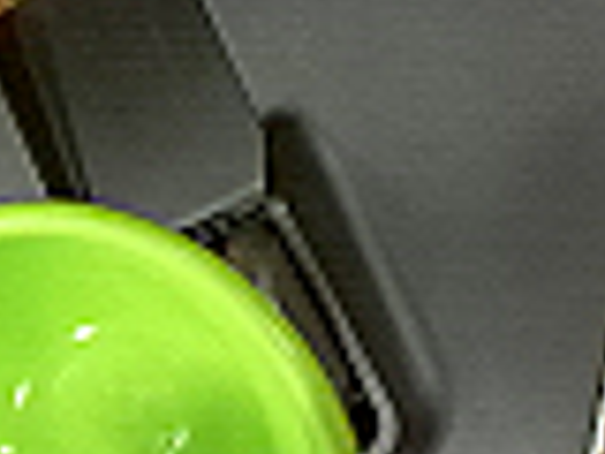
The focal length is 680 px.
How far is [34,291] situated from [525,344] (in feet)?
1.054

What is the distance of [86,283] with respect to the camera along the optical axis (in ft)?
0.466

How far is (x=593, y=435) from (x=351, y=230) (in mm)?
174

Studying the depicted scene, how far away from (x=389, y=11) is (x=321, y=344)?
7.78 inches

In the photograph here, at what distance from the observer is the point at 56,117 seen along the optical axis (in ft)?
1.775

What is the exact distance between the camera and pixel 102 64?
0.521 metres

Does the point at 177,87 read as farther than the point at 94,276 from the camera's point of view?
Yes

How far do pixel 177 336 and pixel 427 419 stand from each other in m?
0.303

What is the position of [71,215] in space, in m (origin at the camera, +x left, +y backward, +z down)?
(0.045, -0.130, -0.002)

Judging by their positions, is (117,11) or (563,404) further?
(117,11)

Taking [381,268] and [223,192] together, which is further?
[223,192]

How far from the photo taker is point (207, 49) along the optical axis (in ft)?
1.560

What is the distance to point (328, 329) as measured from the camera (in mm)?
404

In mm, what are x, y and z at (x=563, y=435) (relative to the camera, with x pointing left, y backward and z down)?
(-146, -403, 118)

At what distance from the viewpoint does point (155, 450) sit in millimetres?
152

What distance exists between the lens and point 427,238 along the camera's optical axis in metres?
0.408

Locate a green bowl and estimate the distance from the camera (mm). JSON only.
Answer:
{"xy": [56, 404], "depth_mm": 154}

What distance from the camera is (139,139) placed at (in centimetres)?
51.3
